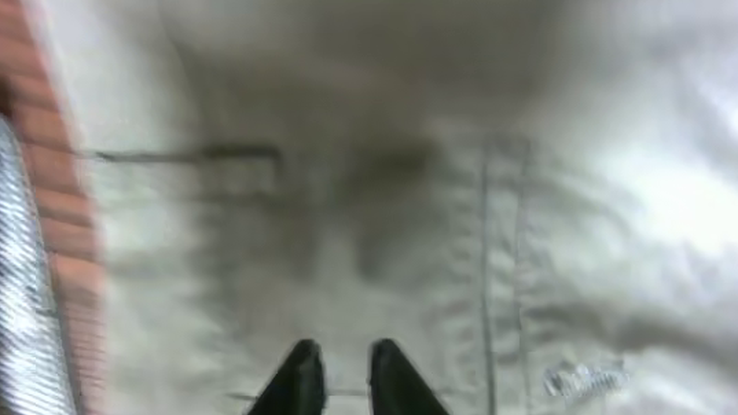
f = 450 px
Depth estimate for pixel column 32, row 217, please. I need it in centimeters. Approx. 13.5 centimeters.
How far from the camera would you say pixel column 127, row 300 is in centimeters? Approx. 14.5 centimeters.
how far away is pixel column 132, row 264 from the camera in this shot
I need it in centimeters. Approx. 14.3 centimeters.
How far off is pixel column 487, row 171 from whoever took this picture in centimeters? Approx. 15.3 centimeters.
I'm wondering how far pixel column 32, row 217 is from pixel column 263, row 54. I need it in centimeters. Approx. 9.0 centimeters.
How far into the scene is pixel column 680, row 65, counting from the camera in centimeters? Approx. 15.5 centimeters.
